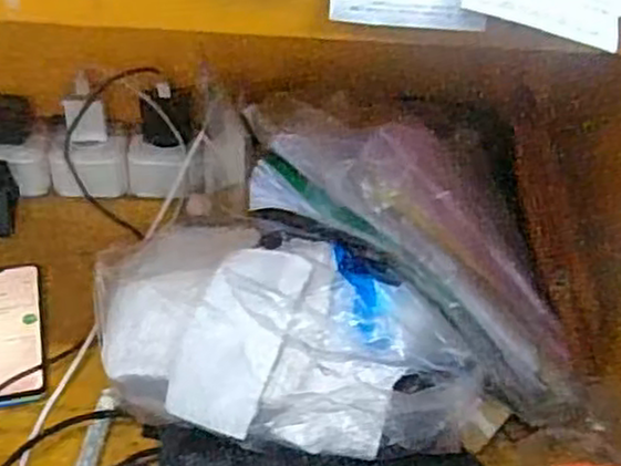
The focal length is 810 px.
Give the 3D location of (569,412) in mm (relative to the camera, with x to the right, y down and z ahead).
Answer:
(205, 142, 638)

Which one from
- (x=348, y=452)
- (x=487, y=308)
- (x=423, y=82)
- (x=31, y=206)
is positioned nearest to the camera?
(x=348, y=452)

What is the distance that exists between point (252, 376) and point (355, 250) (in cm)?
13.5

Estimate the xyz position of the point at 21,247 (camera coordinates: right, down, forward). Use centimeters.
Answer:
(-28.8, 1.4, 80.8)

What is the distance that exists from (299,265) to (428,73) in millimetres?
279

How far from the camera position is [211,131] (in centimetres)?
82.4

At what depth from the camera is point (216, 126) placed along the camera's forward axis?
821 millimetres

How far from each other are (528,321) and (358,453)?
20.2 cm

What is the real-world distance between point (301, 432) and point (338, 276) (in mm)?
113

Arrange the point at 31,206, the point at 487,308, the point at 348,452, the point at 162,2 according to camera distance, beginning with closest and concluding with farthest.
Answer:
the point at 162,2
the point at 348,452
the point at 487,308
the point at 31,206

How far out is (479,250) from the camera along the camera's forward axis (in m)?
0.664

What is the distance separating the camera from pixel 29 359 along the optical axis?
694 millimetres

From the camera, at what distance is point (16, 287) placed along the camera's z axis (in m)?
0.753

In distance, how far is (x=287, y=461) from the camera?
0.552 m

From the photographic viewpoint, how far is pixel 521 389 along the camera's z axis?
0.644m

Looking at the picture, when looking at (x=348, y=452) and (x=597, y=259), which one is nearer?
(x=348, y=452)

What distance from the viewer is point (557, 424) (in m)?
0.642

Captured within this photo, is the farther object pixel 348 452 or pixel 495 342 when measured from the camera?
pixel 495 342

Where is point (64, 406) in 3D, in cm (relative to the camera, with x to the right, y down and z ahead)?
(-20.2, 14.3, 66.0)

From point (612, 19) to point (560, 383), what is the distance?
332 millimetres

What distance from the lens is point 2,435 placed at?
64.1 centimetres

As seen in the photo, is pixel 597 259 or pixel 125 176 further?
pixel 125 176

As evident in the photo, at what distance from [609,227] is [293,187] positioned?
0.267m
